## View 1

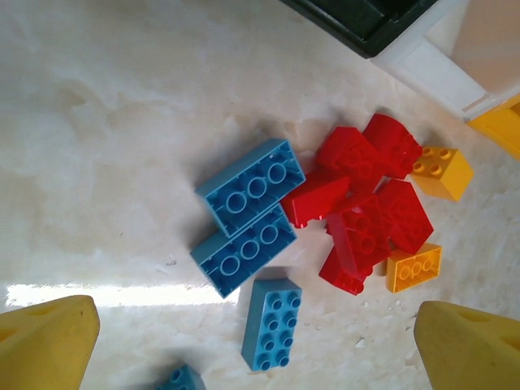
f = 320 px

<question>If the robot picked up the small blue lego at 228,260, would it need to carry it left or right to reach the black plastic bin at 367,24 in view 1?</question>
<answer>right</answer>
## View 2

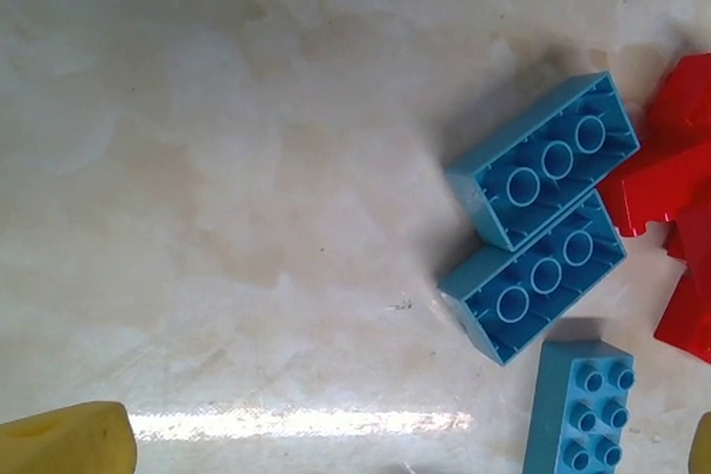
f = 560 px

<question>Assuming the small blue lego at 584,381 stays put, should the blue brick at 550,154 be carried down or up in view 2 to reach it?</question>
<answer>down</answer>
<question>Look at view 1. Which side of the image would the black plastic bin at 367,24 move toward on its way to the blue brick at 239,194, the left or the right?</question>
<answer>left</answer>
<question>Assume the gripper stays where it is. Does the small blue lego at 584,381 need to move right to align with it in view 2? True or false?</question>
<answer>false</answer>
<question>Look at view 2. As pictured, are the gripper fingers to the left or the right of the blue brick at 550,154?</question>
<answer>left</answer>
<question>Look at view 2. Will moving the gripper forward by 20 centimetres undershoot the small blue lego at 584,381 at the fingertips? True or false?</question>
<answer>false</answer>
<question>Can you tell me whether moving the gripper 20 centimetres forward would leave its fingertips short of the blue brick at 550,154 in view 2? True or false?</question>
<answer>false</answer>
